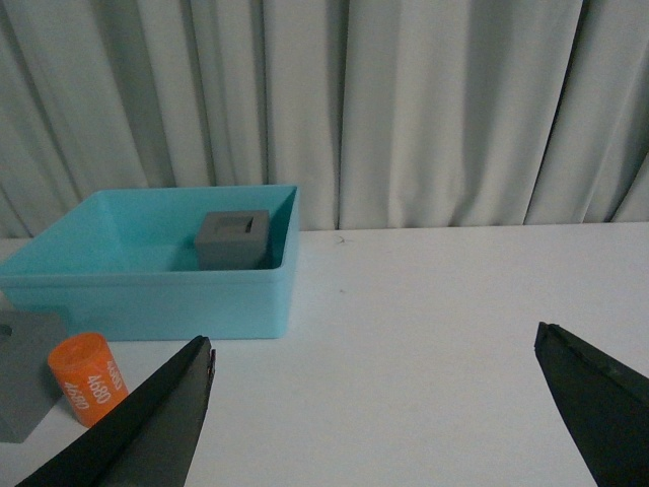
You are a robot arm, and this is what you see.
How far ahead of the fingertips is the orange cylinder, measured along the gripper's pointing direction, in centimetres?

Around 16.9 cm.

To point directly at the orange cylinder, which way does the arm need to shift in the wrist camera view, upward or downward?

Down.

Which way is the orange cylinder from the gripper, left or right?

Left.

